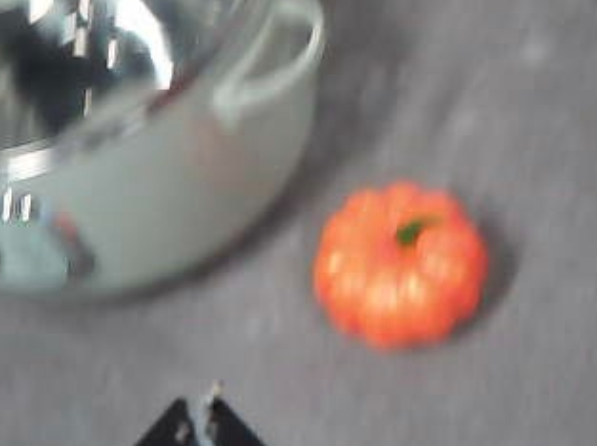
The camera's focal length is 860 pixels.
Operator: Give me the range from the camera to point (264,52). (Unit: cm) Number only.
Robot: 42.4
Operator: In this picture, how far from the camera is point (296,374)? (Unit: cm) Number only.
Robot: 44.4
Operator: How far into the scene is point (164,88), counting from the camera? (Unit: cm) Number only.
Robot: 39.2
Operator: Estimate depth: point (195,185). (Unit: cm) Number only.
Robot: 42.7
Operator: How far is point (426,317) from me, looking through this camera? (Unit: cm) Number only.
Robot: 40.7
Operator: Give me the depth of point (559,283). (Unit: cm) Number only.
Robot: 44.4
Operator: Give me the range from the camera to point (355,435). (Unit: cm) Number only.
Robot: 41.9
Operator: Estimate the distance that separates point (426,317) and point (355,435). (Unit: cm) Number only.
Robot: 6.8
